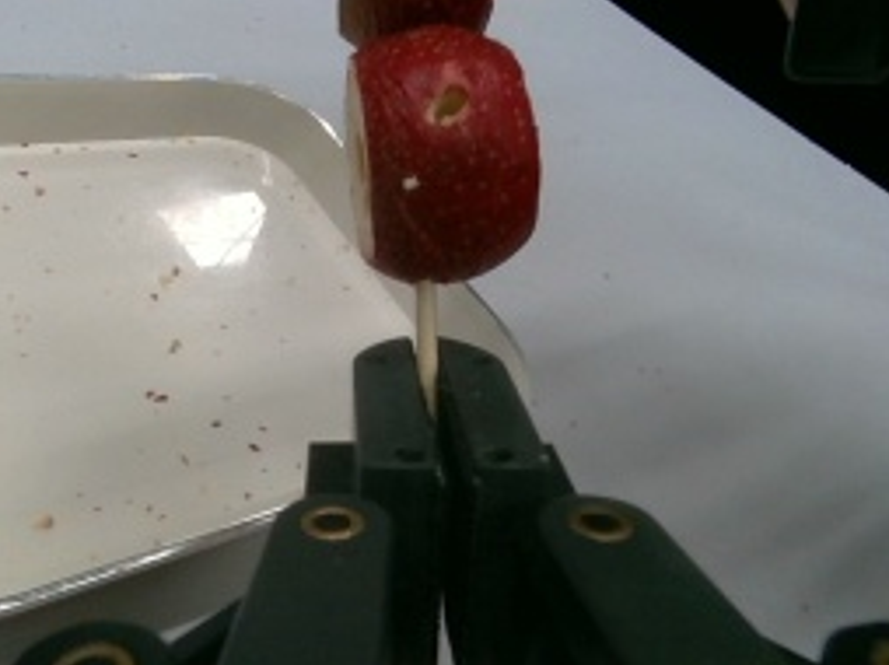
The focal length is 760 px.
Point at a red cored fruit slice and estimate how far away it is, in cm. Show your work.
Location: (442, 134)
Edges: (432, 30), (455, 277)
Span in the image = sqrt((455 - 432)^2 + (277 - 30)^2) = 248 px
True span ≈ 2.8 cm
Depth = focal length * true span / span in the image = 760 * 2.8 / 248 = 8.6 cm
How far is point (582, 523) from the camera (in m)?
0.070
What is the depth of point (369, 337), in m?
0.197
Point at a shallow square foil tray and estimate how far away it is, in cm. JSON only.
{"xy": [68, 302], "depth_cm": 17.5}
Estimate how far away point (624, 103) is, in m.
0.377
